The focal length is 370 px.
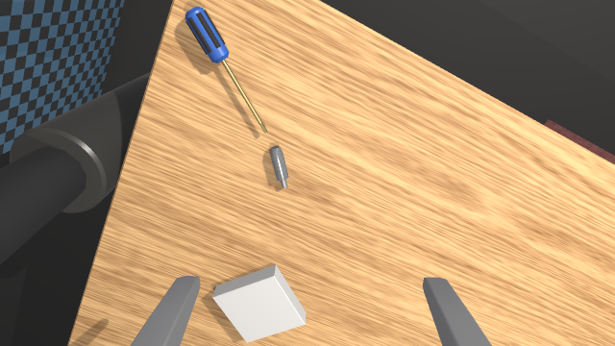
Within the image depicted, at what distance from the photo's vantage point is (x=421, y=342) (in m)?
0.46

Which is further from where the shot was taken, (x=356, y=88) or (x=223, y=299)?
(x=223, y=299)

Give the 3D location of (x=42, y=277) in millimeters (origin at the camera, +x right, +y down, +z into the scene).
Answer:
(-945, 372, 1320)

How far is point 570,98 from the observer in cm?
99.3

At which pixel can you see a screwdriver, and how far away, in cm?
(214, 46), 29.8 cm

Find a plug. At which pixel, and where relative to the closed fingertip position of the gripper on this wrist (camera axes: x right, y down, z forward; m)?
[280,165], offset (-0.027, -0.041, 0.230)

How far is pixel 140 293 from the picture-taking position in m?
0.44

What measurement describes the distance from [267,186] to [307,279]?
126 mm

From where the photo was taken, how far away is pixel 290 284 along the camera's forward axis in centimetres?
42.8

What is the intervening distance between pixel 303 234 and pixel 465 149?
18.3 cm

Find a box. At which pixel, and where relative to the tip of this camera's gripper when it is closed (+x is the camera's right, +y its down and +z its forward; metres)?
(259, 304), offset (-0.055, 0.113, 0.298)

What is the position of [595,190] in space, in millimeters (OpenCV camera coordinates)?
(284, 18, 364)

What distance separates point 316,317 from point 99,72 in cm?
86.5

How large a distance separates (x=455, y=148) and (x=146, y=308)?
39.8 cm

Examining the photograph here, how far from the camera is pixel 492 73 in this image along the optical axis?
0.97m

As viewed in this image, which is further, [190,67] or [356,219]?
[356,219]

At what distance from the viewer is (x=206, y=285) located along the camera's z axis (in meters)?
0.43

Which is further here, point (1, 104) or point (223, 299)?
point (1, 104)

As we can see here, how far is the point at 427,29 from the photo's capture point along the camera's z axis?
927mm

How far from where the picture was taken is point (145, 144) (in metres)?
0.35
